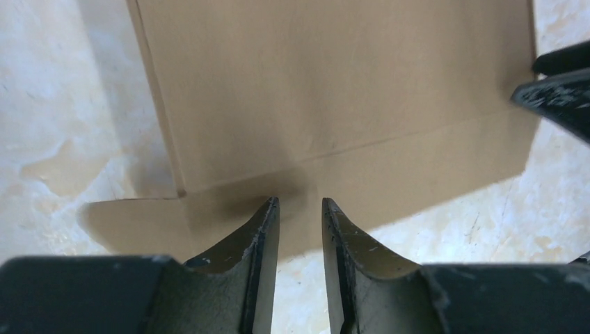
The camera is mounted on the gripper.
1. How much reach is still needed along the approach axis to get level with the cardboard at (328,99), in inches? Number only.
2.0
2. Horizontally speaking, is the cardboard right of the tool tip? Yes or no?
yes
